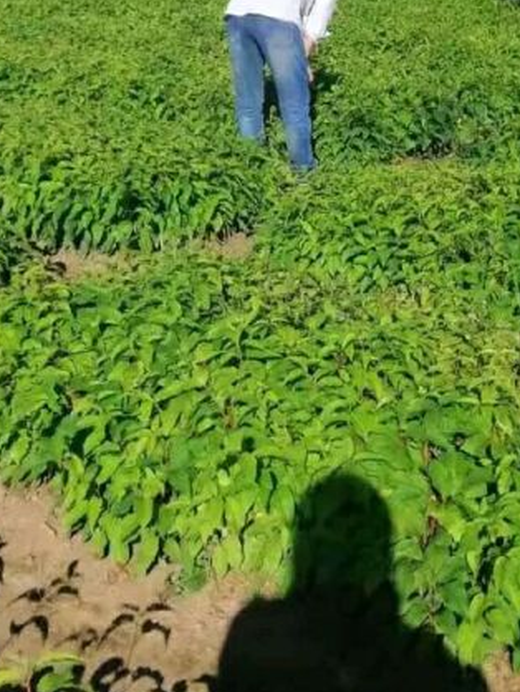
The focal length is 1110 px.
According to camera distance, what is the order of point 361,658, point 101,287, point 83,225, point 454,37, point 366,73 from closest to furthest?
1. point 361,658
2. point 101,287
3. point 83,225
4. point 366,73
5. point 454,37

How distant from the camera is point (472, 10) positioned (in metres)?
15.0

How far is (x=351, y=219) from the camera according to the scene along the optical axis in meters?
6.35

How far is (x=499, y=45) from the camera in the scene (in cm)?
1164

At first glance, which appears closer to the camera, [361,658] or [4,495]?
[361,658]

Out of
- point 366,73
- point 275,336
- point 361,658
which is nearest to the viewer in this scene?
point 361,658

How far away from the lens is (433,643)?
3.51 m

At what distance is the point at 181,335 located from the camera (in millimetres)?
4695

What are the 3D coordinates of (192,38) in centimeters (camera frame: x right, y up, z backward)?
(-74, 341, -1230)

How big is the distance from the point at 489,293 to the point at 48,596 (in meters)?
2.65

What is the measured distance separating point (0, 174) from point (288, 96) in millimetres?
2122

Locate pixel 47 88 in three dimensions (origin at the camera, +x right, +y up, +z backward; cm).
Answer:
(-185, 225, -975)

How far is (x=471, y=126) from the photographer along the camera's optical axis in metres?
9.48

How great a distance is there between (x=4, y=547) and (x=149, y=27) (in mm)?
9549

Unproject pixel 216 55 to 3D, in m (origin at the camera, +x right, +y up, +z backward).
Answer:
(-0.44, 2.98, -11.35)

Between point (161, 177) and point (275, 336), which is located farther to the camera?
point (161, 177)

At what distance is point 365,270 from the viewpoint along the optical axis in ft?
20.0

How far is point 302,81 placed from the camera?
7.95 metres

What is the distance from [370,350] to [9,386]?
154cm

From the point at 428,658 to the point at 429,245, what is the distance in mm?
2845

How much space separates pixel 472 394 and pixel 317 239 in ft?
8.32

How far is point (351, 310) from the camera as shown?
502 centimetres

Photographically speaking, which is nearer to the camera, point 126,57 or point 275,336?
point 275,336
